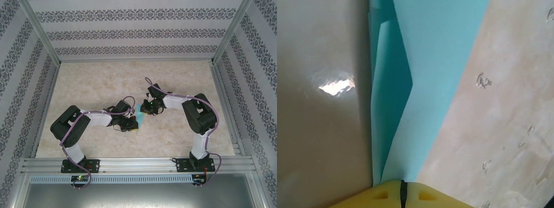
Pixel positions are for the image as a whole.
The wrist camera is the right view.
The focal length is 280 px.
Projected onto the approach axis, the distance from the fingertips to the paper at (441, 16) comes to 0.7cm.
